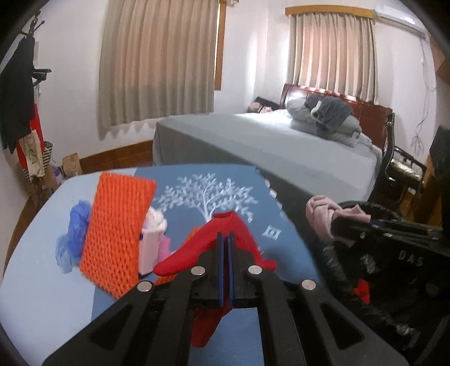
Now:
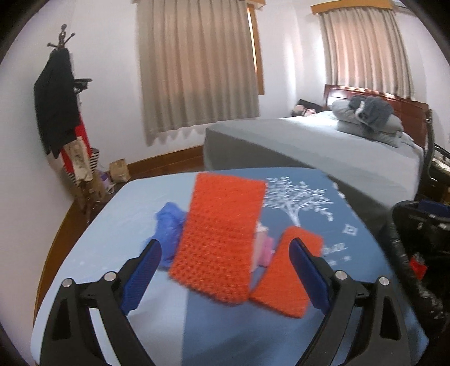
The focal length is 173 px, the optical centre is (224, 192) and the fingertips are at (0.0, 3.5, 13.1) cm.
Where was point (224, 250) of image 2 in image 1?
[113, 249]
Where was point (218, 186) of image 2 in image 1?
[114, 186]
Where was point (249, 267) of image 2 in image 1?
[134, 268]
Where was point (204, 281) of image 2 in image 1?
[102, 279]
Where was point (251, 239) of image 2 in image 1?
[135, 239]
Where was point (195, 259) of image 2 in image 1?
[95, 257]
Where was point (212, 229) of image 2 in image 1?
[106, 228]
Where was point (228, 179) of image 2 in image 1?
[123, 179]
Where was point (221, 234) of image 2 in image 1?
[112, 233]
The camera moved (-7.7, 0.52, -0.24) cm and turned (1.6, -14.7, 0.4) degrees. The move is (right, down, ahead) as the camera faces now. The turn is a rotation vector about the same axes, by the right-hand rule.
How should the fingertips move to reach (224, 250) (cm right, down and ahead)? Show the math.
In image 1: (113, 249)
Lens distortion: too large to triangulate
Depth ≈ 17.9 cm
Right of the camera ≈ -0.1 cm
Down from the camera ≈ 6.3 cm
From the fingertips = (right, down, depth) − fingertips = (-0.1, 6.3, 17.9) − (0.0, 3.5, 13.1) = (-0.1, 2.8, 4.8) cm
If I closed now, would that point be between the fingertips? no
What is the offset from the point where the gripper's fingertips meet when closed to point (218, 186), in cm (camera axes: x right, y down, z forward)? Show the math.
In image 1: (114, 186)
Lens distortion: too large to triangulate
Depth ≈ 21.0 cm
Right of the camera = (x − centre x) × depth ÷ focal length = (218 − 224) × 21.0 ÷ 173 = -0.7 cm
Down from the camera = (y − centre y) × depth ÷ focal length = (186 − 192) × 21.0 ÷ 173 = -0.7 cm
From the fingertips = (right, down, depth) − fingertips = (-0.7, -0.7, 21.0) − (0.0, 3.5, 13.1) = (-0.7, -4.2, 7.9) cm
If I closed now, would that point be between the fingertips? no
